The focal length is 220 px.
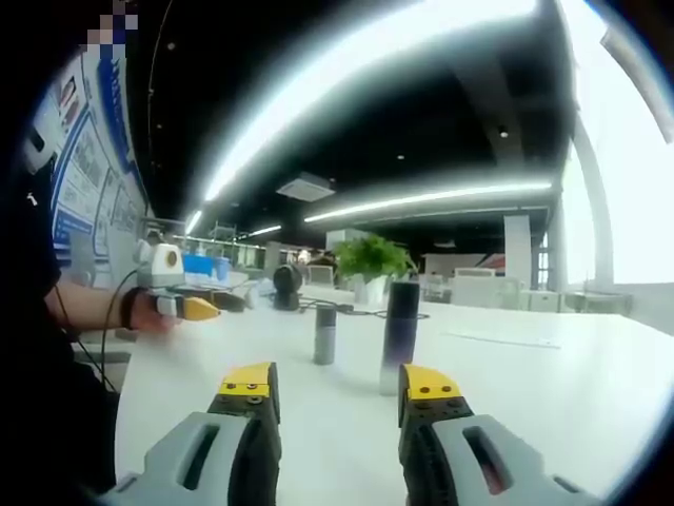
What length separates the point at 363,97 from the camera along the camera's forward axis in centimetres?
185.4

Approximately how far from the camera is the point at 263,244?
16.766 ft

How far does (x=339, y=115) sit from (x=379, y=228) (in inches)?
128.79

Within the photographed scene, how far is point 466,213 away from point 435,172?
5.176 feet

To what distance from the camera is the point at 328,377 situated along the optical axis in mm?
247

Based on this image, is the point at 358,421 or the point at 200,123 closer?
the point at 358,421

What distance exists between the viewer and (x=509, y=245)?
12.497 feet

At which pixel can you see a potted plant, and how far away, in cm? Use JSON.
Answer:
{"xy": [372, 264], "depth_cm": 92.5}

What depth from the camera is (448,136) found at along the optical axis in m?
2.241

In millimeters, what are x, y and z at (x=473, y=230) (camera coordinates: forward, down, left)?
(4555, -684, -2942)

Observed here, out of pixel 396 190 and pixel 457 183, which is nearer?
pixel 457 183

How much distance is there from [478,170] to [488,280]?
2307 mm

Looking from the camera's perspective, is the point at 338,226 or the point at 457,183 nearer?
the point at 457,183

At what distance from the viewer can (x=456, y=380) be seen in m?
0.233

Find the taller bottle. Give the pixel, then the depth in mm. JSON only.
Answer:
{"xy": [399, 335], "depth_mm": 208}

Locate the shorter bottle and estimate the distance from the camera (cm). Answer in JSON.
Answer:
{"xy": [325, 334], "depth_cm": 28.7}

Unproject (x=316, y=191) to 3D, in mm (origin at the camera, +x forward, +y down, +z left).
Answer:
(3968, -1265, 553)

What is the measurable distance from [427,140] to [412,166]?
0.638 m

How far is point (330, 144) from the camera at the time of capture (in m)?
2.753

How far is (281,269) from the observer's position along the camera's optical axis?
669 millimetres
